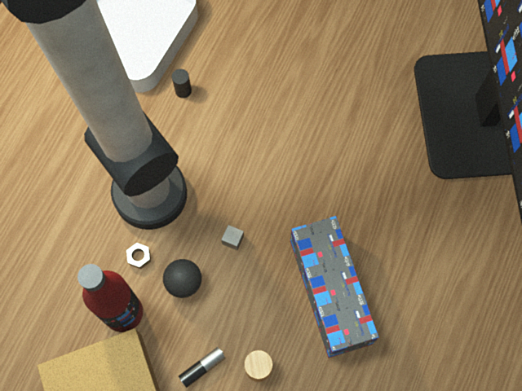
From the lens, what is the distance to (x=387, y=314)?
1.138 m

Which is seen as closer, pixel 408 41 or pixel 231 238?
pixel 231 238

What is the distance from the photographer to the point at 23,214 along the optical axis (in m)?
1.192

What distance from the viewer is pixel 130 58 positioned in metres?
1.280

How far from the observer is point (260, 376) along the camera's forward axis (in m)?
1.063

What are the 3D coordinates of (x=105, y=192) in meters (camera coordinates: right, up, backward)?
(-0.244, 0.004, -1.204)

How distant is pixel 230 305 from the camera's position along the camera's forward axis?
114.4 cm

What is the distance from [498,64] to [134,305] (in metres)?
0.619

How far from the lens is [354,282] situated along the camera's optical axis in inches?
42.68

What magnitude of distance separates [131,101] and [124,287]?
0.270m

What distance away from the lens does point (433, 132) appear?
4.022 feet

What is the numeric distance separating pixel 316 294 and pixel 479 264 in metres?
0.270

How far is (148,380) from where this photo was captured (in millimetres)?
1047

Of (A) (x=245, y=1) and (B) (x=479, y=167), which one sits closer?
(B) (x=479, y=167)

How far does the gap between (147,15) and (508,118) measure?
24.53 inches

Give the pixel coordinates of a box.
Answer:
[333, 287]

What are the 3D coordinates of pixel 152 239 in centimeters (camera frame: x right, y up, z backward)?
(-16.8, -6.8, -117.8)

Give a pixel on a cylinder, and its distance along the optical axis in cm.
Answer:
(181, 83), 121.1 cm

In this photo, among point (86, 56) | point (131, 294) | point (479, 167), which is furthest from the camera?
point (479, 167)
